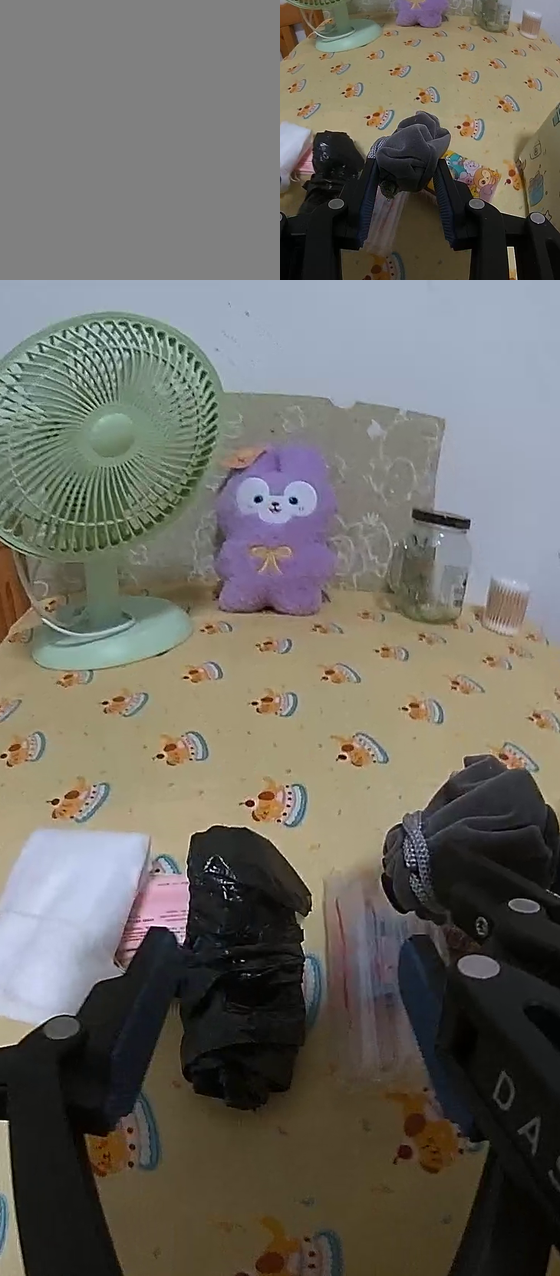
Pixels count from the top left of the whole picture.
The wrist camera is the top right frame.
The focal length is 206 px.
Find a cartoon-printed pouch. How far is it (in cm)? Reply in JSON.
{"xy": [474, 172], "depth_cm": 17.3}
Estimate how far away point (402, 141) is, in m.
0.108
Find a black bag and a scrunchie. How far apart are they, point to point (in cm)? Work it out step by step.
Black bag: at (334, 162), depth ≈ 17.6 cm
Scrunchie: at (417, 149), depth ≈ 10.3 cm
Difference in the image plane ≈ 7.6 cm
Depth difference = 17.6 − 10.3 = 7.3 cm
Straight-line distance = √(difference in the image plane² + depth difference²) = √(7.6² + 7.3²) = 10.5 cm
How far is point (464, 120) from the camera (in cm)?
25.3
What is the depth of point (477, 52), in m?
0.380
